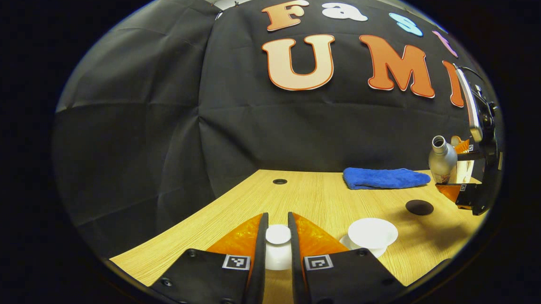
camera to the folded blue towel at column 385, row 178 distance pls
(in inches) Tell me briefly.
About 16.9 inches from the camera.
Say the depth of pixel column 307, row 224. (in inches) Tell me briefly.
4.5 inches, roughly.
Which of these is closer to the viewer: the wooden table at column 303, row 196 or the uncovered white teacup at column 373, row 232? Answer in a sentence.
The uncovered white teacup is closer to the camera.
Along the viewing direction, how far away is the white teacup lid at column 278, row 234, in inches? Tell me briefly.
Estimated at 4.0 inches.
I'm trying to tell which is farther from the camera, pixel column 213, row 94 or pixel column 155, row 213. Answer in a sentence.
That's pixel column 213, row 94.
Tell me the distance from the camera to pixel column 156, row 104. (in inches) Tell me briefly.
Depth: 15.7 inches.
